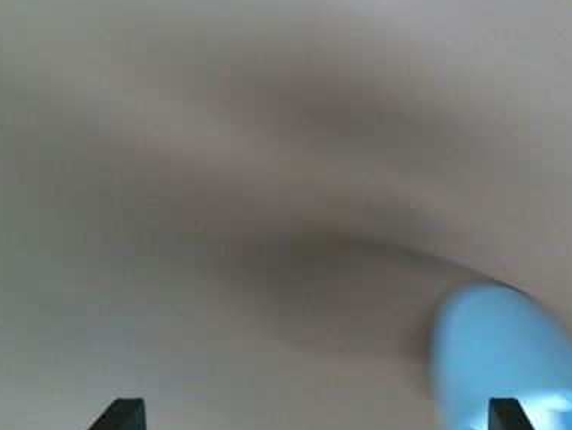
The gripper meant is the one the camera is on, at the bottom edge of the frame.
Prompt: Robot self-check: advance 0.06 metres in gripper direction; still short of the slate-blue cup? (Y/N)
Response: Y

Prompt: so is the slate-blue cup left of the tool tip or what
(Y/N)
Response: N

